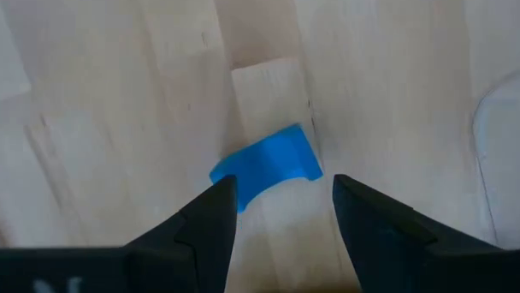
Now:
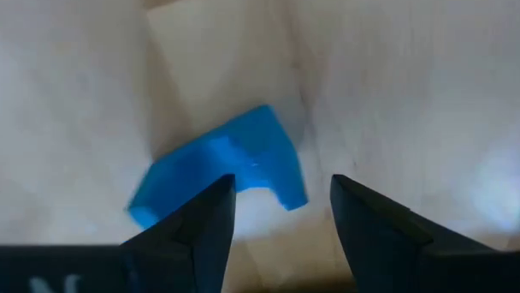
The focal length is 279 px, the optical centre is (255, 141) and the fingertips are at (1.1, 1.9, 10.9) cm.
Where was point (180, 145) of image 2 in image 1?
[240, 149]
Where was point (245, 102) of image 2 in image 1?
[283, 122]
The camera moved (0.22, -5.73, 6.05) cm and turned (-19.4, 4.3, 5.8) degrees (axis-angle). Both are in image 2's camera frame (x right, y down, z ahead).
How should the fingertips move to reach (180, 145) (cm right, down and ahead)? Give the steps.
Match in image 1: (240, 149)
Lens distortion: small
Corrected for the turn = (240, 149) rotated by (19.4, -4.3, -5.8) degrees = (213, 54)
Parallax in y = 54 - 145 = -91 px
Pixels from centre = 54 - 141 = -87 px
Depth = (focal length · move down - pixels from centre · move ahead) / parallax = (279 · (-5.73) - (-87) · 6.05) / (-91) = (-1598.67 - (-526.35)) / (-91) = -1072.32 / (-91) = 11.8 cm
Right of the camera = (x - centre x) · depth / focal length = (180 - 255) · 11.8 / 279 = -3.2 cm
Down from the camera = (y - centre y) · depth / focal length = (145 - 141) · 11.8 / 279 = 0.2 cm
From the fingertips = (right, down, depth) - fingertips = (-3.2, 0.2, 11.8) - (1.1, 1.9, 10.9) = (-4.3, -1.7, 0.9) cm
If I closed now, would that point be between the fingertips? maybe
